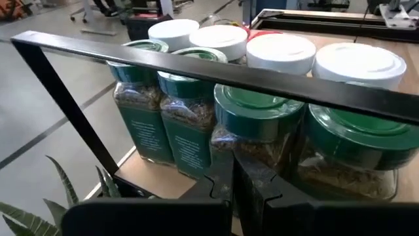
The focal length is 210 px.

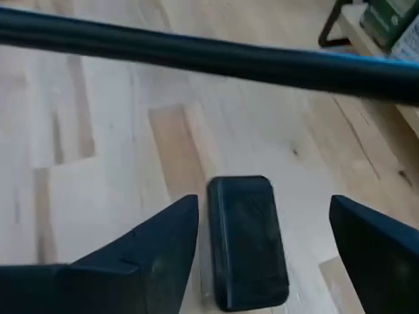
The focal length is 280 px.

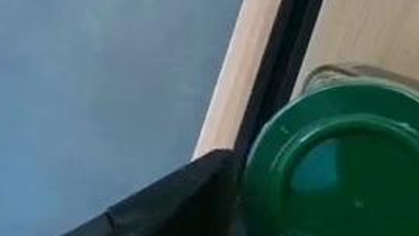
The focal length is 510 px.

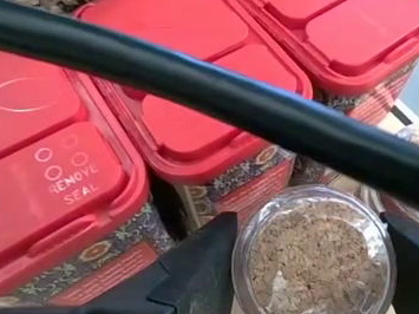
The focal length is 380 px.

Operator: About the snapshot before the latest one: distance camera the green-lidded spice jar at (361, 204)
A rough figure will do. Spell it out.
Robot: nine centimetres
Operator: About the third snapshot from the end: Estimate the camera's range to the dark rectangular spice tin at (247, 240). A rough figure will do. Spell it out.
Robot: twelve centimetres
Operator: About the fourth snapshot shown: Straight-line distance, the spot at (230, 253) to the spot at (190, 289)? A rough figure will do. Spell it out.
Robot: three centimetres
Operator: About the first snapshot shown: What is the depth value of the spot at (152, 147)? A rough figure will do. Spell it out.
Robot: nineteen centimetres
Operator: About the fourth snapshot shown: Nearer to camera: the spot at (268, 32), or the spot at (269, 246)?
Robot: the spot at (269, 246)
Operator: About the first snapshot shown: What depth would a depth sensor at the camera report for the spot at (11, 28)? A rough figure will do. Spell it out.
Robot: three hundred fifteen centimetres
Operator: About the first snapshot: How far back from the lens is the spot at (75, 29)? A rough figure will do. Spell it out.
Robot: three hundred fourteen centimetres
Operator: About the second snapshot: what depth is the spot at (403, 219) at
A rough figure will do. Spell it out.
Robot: twenty-two centimetres
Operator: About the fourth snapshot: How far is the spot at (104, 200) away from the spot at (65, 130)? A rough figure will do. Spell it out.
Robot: two centimetres
